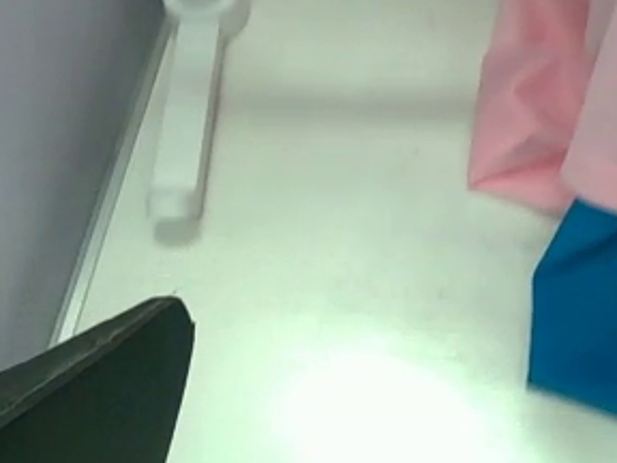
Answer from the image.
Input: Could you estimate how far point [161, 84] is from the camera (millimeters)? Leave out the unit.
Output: 626
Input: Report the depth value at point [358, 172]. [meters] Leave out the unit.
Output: 0.559
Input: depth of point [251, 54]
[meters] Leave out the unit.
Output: 0.623
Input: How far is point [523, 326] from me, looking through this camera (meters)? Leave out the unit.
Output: 0.487
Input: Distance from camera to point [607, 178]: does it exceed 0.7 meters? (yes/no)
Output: no
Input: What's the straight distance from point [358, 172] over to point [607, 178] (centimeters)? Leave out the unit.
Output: 27.0
